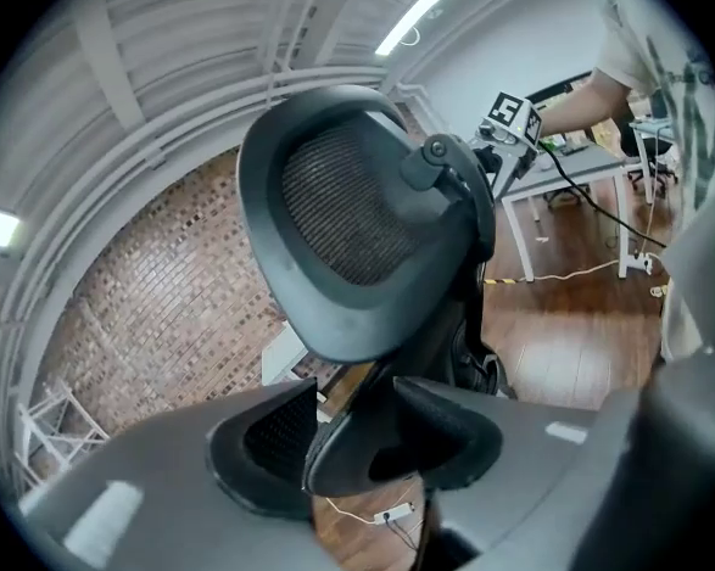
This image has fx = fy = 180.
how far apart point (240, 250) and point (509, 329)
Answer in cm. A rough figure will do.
around 210 cm
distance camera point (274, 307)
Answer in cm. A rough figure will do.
around 149 cm
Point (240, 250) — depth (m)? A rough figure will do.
around 1.37 m
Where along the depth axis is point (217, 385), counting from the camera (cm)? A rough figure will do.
around 122 cm
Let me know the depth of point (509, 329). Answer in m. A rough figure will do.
around 0.99 m
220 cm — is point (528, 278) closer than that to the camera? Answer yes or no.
yes
